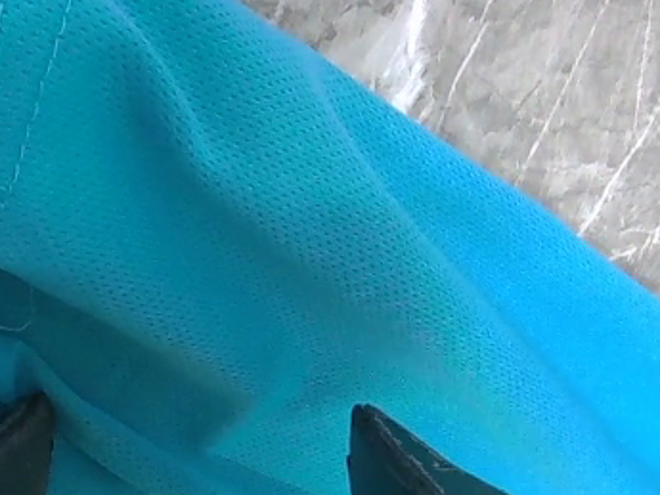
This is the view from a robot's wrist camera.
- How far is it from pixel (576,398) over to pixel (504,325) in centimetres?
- Somewhere around 4.3cm.
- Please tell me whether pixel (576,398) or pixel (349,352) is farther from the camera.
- Pixel (576,398) is further.
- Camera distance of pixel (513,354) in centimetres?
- Somewhere near 18.6cm.
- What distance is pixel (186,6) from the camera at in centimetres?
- Roughly 12.5cm.
